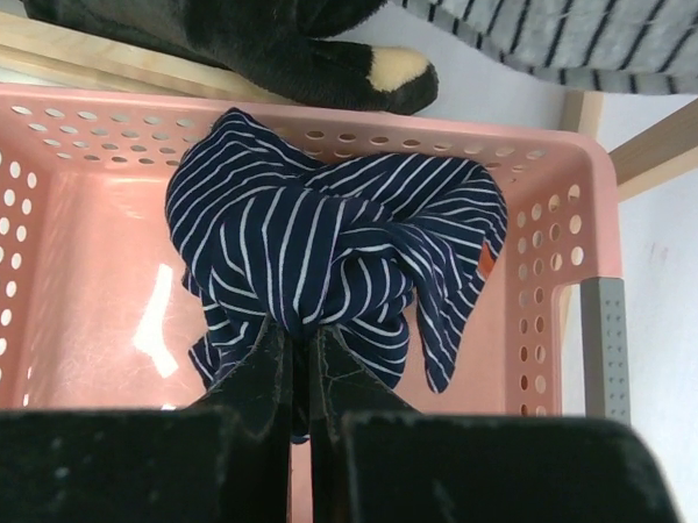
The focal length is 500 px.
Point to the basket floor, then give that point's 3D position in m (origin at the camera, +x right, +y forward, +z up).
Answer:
[97, 294], at (-0.140, 0.267, -0.018)

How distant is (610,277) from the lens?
0.22 m

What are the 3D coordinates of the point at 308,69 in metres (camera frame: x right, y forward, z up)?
(-0.018, 0.215, 0.083)

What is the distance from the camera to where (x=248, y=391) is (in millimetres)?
83

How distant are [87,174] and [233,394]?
0.25 m

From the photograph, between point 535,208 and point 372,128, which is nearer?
point 372,128

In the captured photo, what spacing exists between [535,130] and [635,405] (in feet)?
0.58

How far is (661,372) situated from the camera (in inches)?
12.09

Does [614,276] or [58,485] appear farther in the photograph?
[614,276]

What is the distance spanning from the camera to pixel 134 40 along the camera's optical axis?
0.848ft

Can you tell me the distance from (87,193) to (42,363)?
0.320ft

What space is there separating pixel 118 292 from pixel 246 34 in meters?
0.16

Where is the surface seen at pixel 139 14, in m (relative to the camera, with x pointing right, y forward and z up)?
(-0.093, 0.213, 0.109)

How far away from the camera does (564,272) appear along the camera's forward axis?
24.5cm

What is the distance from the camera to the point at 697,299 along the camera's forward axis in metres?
0.32

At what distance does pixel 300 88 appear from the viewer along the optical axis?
0.22 m

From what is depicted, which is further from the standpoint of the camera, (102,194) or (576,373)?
(102,194)

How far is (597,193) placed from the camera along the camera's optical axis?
22.8 centimetres
